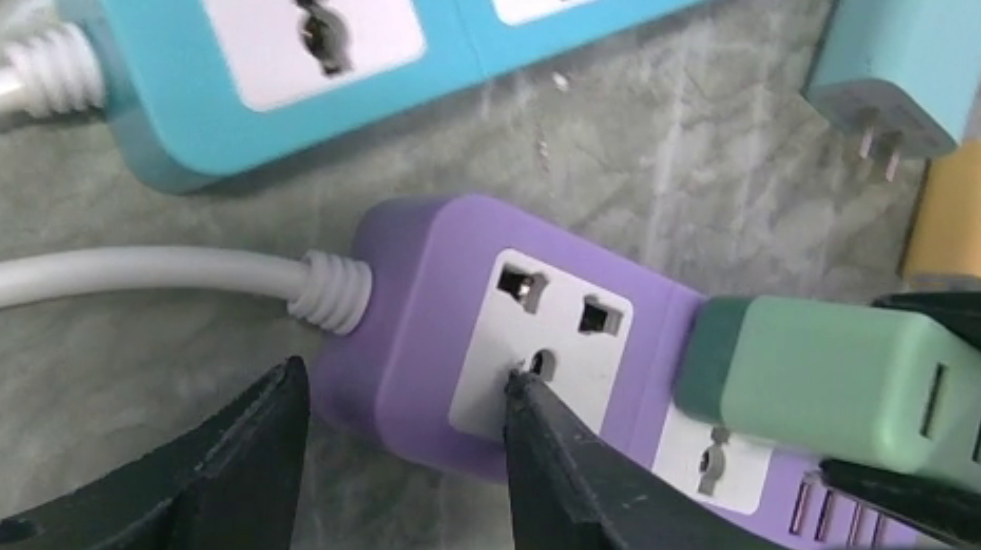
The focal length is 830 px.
Query: With x increasing rightward in the image, would sorting the list [the purple power strip, the teal adapter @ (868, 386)] by ascending x leave it unchanged?
Result: yes
Query: Pulling a string tight with the teal adapter as the anchor and the purple power strip as the far end, which way does it stretch in the image, left or right?
Result: left
